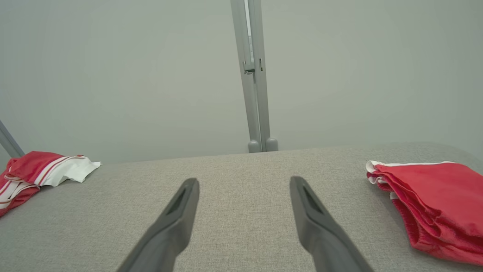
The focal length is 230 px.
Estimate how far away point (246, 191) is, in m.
0.363
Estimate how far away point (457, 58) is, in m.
0.575
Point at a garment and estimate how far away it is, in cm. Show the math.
Position in the image: (25, 180)
Edges: (17, 158), (33, 194)
Size in the image = √((33 − 17)² + (194 − 158)²) = 39 px
True size ≈ 8.0 cm
Depth = focal length × true size / size in the image = 230 × 8.0 / 39 = 47.2 cm
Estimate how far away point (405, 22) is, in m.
0.549
